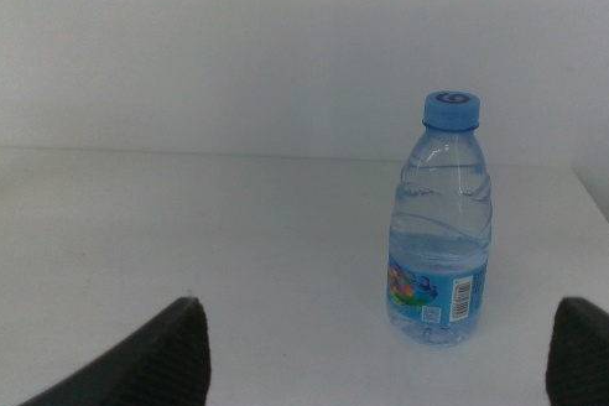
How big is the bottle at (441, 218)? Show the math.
True size ~ 16.6 cm
Edge pixels: (428, 344), (456, 91)
Size in pixels = sqrt((456 - 428)**2 + (344 - 91)**2) = 255 px
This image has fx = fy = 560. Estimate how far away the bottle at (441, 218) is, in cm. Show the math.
Depth = focal length * true size / size in pixels = 560 * 16.6 / 255 = 36.5 cm
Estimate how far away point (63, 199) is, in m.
0.554
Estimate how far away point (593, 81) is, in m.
0.591
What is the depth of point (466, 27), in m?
0.575
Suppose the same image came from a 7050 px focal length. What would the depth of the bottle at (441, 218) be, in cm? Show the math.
Depth = focal length * true size / size in pixels = 7050 * 16.6 / 255 = 458.9 cm
